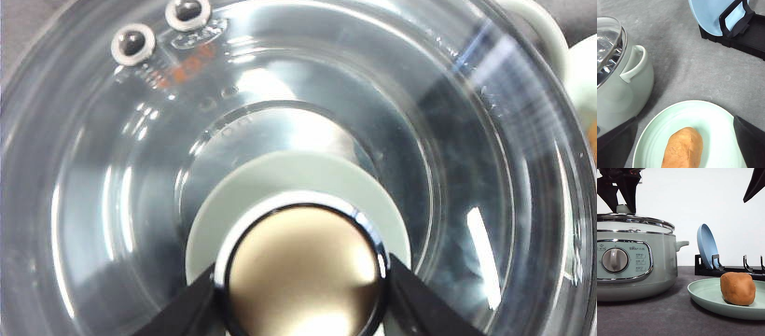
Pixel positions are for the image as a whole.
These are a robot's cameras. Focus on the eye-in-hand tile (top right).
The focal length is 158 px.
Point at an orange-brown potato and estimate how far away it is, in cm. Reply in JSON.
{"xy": [683, 148], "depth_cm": 23.8}
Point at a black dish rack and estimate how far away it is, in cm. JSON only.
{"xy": [753, 38], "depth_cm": 38.4}
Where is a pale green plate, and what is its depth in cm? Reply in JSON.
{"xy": [717, 118], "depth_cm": 29.7}
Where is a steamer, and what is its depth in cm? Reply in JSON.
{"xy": [612, 97], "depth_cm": 27.4}
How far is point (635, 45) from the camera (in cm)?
31.0
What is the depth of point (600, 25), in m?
0.367
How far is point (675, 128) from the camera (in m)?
0.315
